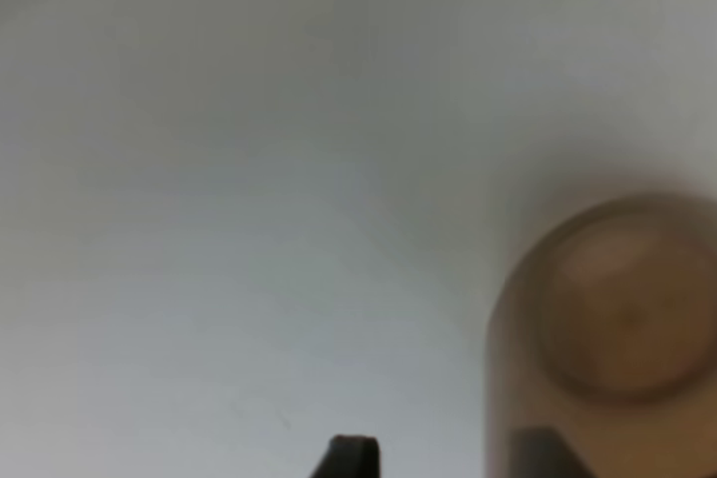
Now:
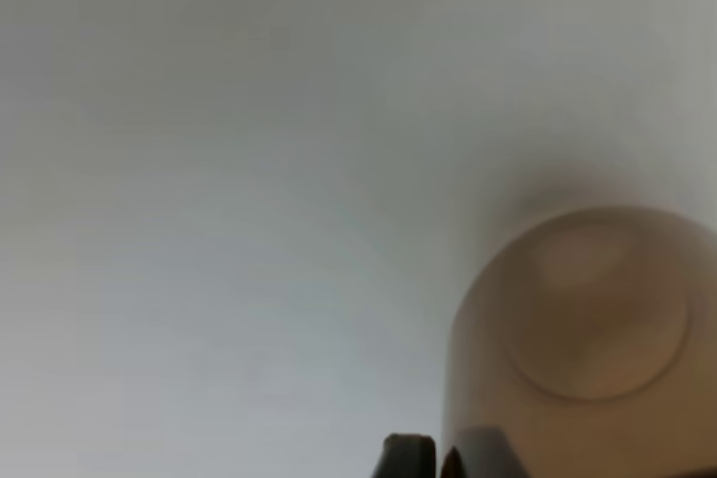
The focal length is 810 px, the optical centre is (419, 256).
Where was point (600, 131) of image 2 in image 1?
[653, 172]
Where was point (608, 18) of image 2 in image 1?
[661, 55]
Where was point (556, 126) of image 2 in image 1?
[606, 167]
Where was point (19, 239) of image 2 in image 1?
[56, 286]
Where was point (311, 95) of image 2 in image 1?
[353, 138]
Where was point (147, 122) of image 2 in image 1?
[186, 167]
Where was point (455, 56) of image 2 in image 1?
[501, 97]
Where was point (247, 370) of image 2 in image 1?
[285, 420]
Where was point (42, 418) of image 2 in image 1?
[76, 468]
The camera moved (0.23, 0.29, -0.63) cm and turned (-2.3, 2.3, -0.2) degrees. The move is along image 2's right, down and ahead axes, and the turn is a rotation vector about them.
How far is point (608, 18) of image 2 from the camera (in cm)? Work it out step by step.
Match in image 1: (661, 55)
Lens distortion: small
Without the rotation = (661, 55) rotated by (2.3, -2.3, 0.2) degrees = (629, 23)
Disparity in x = 629 - 608 = 21 px
Pixels from centre = 629 - 419 = 210 px
Depth = (focal length × move right - pixels from centre × move ahead) / disparity = (810 × 0.23 - 210 × (-0.63)) / 21 = (186.3 - (-132.3)) / 21 = 318.6 / 21 = 15.2 cm
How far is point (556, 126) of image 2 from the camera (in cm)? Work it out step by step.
Match in image 1: (606, 167)
Lens distortion: small
Without the rotation = (606, 167) rotated by (2.3, -2.3, 0.2) degrees = (573, 135)
Disparity in x = 573 - 556 = 17 px
Pixels from centre = 573 - 419 = 154 px
Depth = (focal length × move right - pixels from centre × move ahead) / disparity = (810 × 0.23 - 154 × (-0.63)) / 17 = (186.3 - (-97.02)) / 17 = 283.32 / 17 = 16.7 cm
